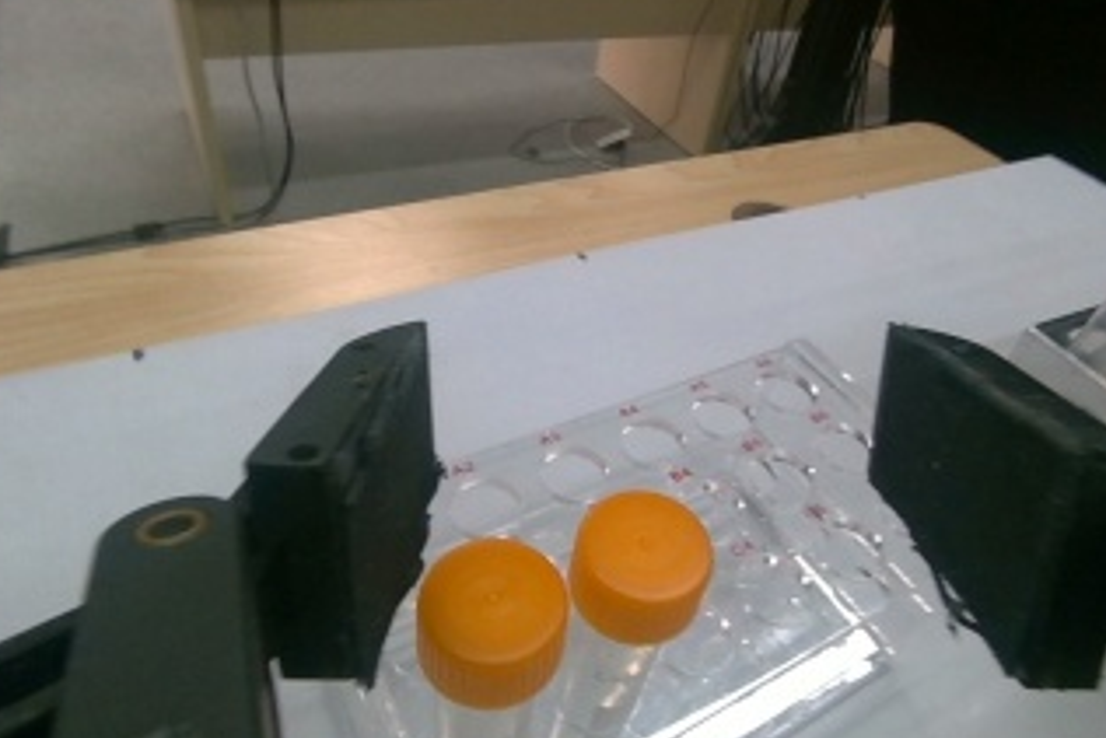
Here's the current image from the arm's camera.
Input: What's the grasp width for the orange cap at (491, 596) (m)? Reply in plain English.
Output: 0.019 m, roughly.
Input: What's the depth to the orange-capped tube at (642, 550) (m)? Reply in plain English.
Output: Approximately 0.111 m.
